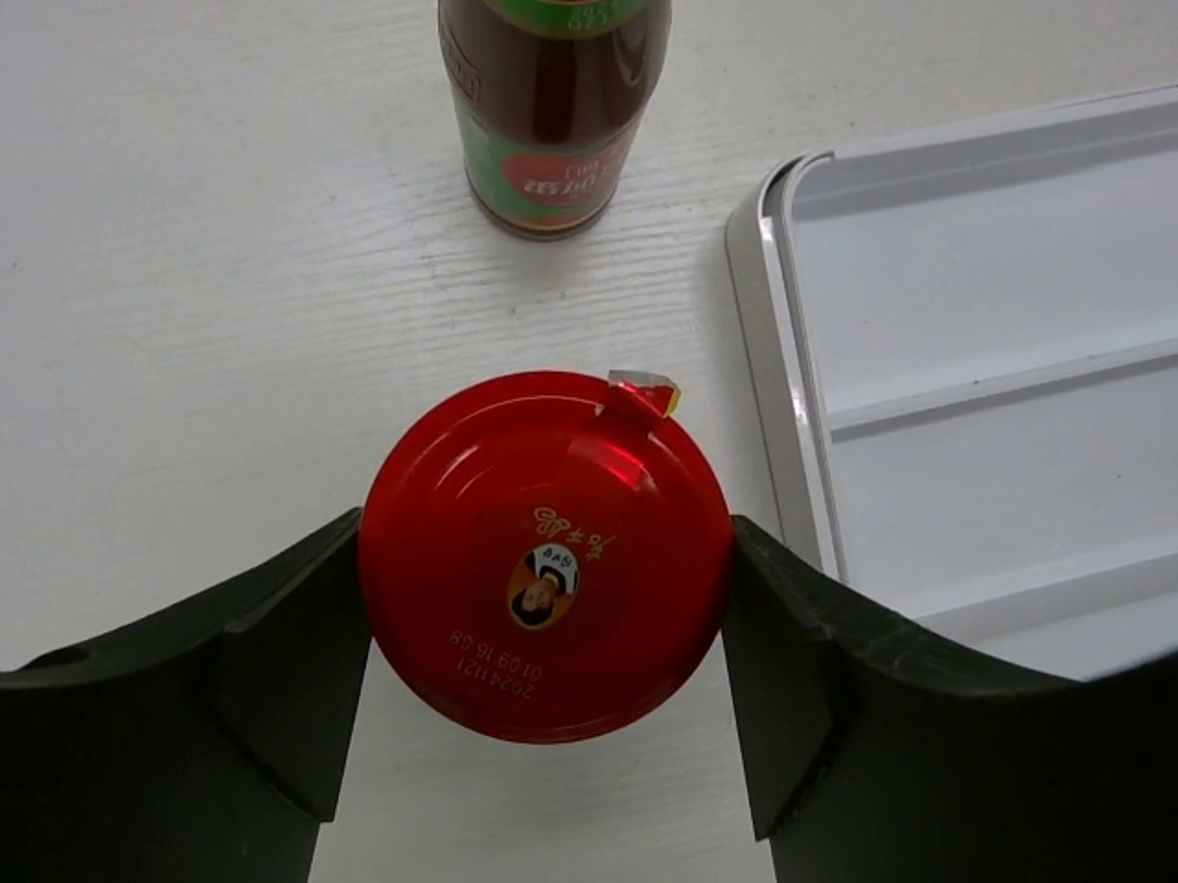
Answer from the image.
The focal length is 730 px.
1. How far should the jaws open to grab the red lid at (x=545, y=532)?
The physical width of the red lid at (x=545, y=532) comes out to 64 mm.
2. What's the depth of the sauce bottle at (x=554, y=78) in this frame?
The estimated depth of the sauce bottle at (x=554, y=78) from the camera is 145 mm.
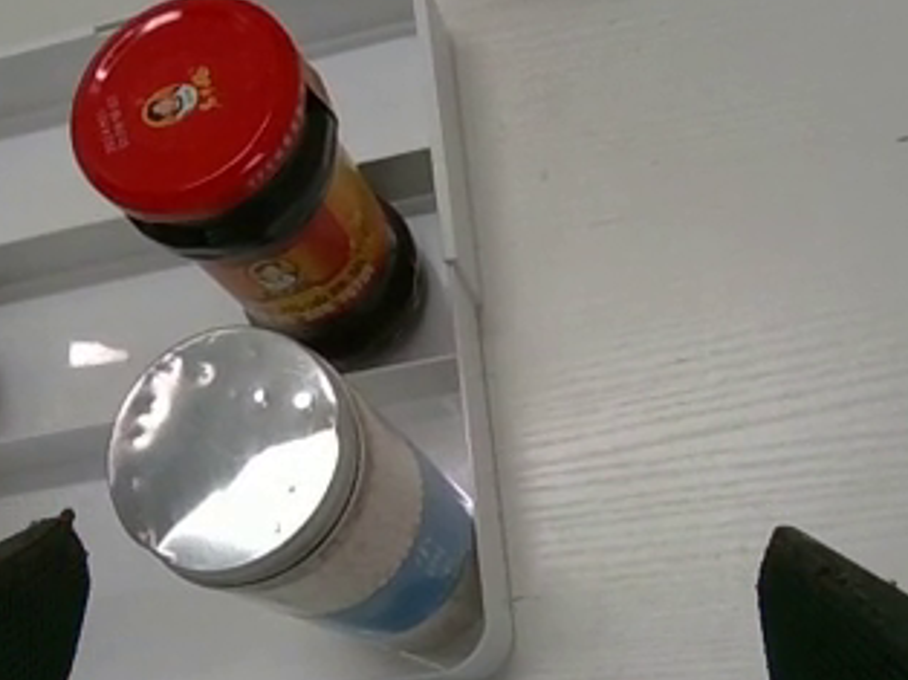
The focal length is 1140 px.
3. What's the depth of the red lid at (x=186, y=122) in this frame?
The estimated depth of the red lid at (x=186, y=122) from the camera is 292 mm.
